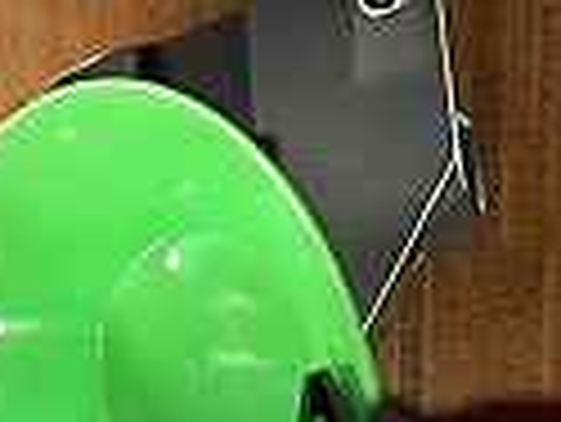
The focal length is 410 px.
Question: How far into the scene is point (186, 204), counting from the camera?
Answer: Looks like 6.7 in.

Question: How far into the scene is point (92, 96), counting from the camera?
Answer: Looks like 5.8 in.

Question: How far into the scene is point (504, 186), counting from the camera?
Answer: Looks like 25.6 in.

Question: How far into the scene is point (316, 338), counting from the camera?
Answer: Looks like 5.5 in.

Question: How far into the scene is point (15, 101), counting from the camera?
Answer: Looks like 44.1 in.

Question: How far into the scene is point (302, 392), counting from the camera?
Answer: Looks like 4.7 in.

